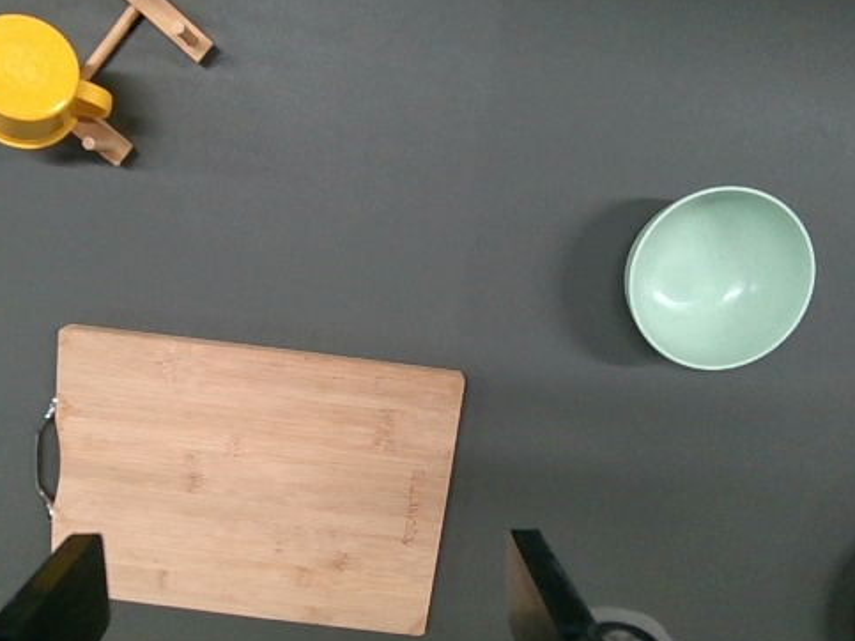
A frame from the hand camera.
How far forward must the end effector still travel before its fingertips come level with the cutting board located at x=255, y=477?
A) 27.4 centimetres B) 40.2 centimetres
B)
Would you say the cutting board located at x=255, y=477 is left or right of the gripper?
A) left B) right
A)
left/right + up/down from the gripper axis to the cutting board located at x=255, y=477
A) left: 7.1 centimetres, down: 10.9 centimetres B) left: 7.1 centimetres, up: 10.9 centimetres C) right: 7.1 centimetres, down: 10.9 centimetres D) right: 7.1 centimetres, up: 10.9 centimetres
A)
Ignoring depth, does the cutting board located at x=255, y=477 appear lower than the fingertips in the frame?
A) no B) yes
A)
